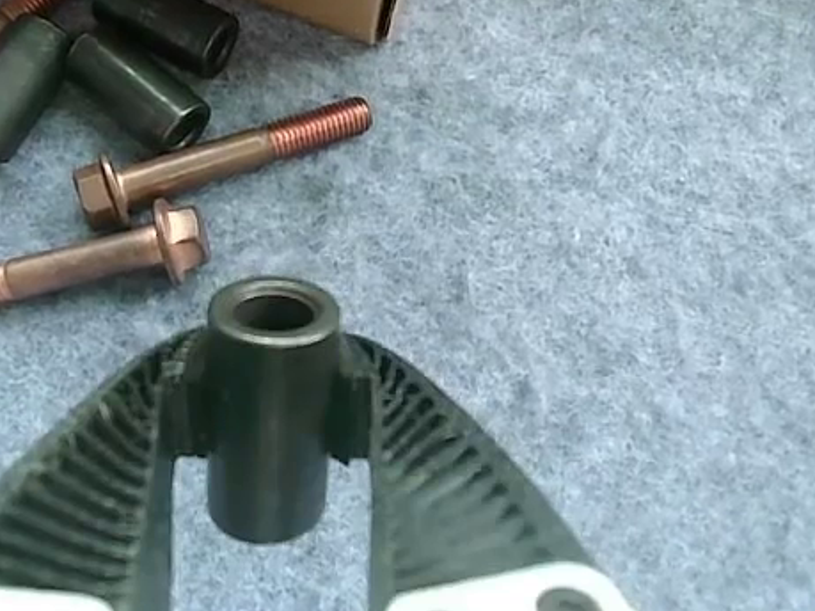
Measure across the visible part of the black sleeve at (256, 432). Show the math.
True size ≈ 3.8 cm
Edge pixels: (245, 540), (272, 278)
Size in pixels = √((272 − 245)² + (540 − 278)²) = 263 px
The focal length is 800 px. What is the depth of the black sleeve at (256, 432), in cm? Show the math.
Distance = focal length × true size / size in pixels = 800 × 3.8 / 263 = 11.6 cm
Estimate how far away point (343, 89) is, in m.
0.215
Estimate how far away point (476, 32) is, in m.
0.223
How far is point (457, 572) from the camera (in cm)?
7.9
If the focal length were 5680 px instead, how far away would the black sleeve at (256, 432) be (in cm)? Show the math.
Distance = focal length × true size / size in pixels = 5680 × 3.8 / 263 = 82.1 cm
